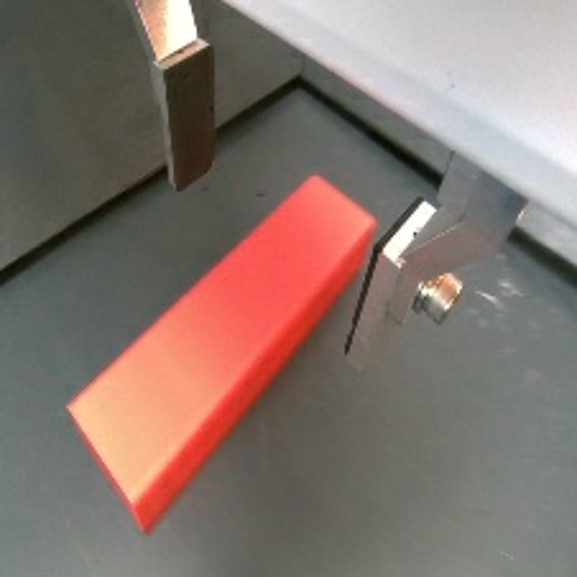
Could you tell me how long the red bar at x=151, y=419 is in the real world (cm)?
Around 14.9 cm long.
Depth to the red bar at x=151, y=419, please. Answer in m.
Roughly 0.145 m from the viewpoint.
